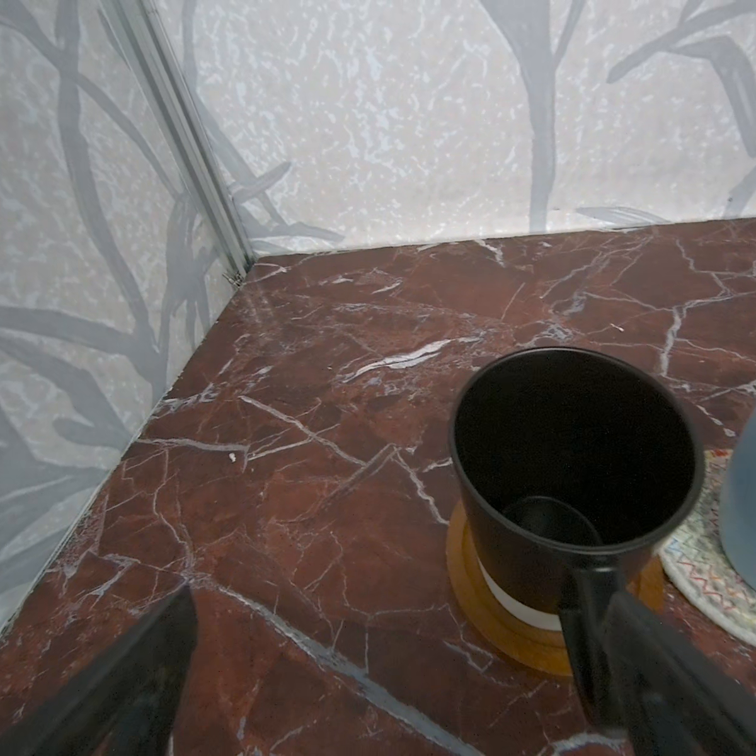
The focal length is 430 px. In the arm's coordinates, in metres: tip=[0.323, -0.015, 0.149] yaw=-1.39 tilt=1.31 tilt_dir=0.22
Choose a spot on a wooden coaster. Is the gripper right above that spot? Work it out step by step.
Wooden coaster: pixel (528, 644)
Where the gripper would land: (447, 752)
Error right in the picture ≈ 0.044 m
Error up in the picture ≈ 0.034 m
Picture right, in the arm's axes = (cos(yaw), sin(yaw)) = (cos(-1.39), sin(-1.39)) = (0.180, -0.984)
Picture up, in the arm's axes = (-sin(yaw), cos(yaw)) = (0.984, 0.180)
Move = error right × picture right + error up × picture up = 0.044 × (0.180, -0.984) + 0.034 × (0.984, 0.180) = (0.041, -0.037) m
Goal = tip + move = (0.323, -0.015) + (0.041, -0.037) = (0.364, -0.052) m
Length of the move = √(0.041² + (-0.037)²) = 0.055 m
Lined up (within 0.02 m)? 0.055 ≥ 0.02, so no
